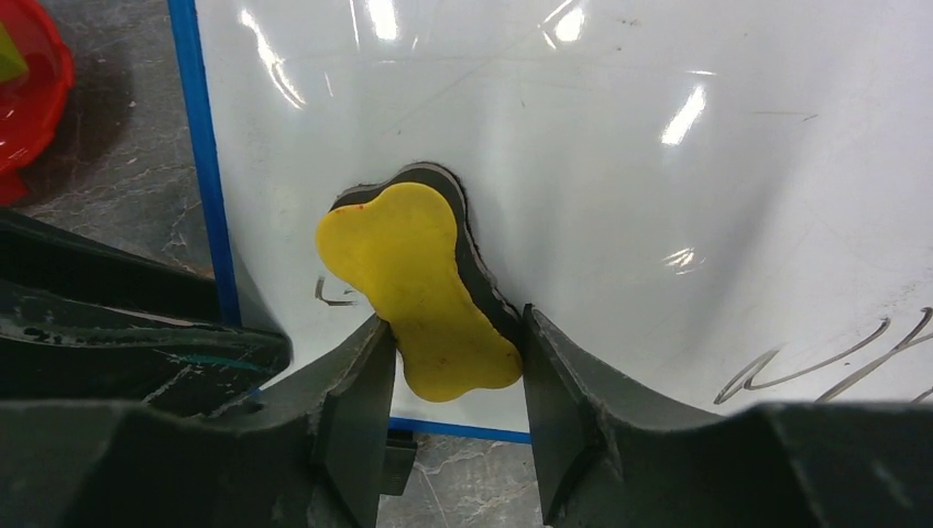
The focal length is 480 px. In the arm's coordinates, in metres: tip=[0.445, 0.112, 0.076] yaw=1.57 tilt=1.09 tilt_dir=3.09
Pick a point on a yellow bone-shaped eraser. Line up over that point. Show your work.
Yellow bone-shaped eraser: at (418, 275)
Where the gripper would land: (459, 319)
Gap right in the picture ≈ -0.013 m
Gap up in the picture ≈ 0.008 m
Picture right, in the arm's axes = (cos(yaw), sin(yaw)) = (cos(1.57), sin(1.57)) = (0.001, 1.000)
Picture up, in the arm's axes = (-sin(yaw), cos(yaw)) = (-1.000, 0.001)
Move = gap right × picture right + gap up × picture up = -0.013 × (0.001, 1.000) + 0.008 × (-1.000, 0.001) = (-0.008, -0.013) m
Target = tip + move = (0.445, 0.112) + (-0.008, -0.013) = (0.437, 0.099) m
Length of the move = √((-0.008)² + (-0.013)²) = 0.015 m
Already lined up (within 0.02 m)? 0.015 < 0.02, so yes
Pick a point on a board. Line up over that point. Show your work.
Board: at (616, 165)
Where the gripper would land: (459, 319)
Gap right in the picture ≈ 0.038 m
Gap up in the picture ≈ 0.036 m
Picture right, in the arm's axes = (cos(yaw), sin(yaw)) = (cos(1.57), sin(1.57)) = (0.001, 1.000)
Picture up, in the arm's axes = (-sin(yaw), cos(yaw)) = (-1.000, 0.001)
Move = gap right × picture right + gap up × picture up = 0.038 × (0.001, 1.000) + 0.036 × (-1.000, 0.001) = (-0.036, 0.038) m
Target = tip + move = (0.445, 0.112) + (-0.036, 0.038) = (0.409, 0.150) m
Length of the move = √((-0.036)² + 0.038²) = 0.052 m
Already lined up (within 0.02 m)? 0.052 ≥ 0.02, so no
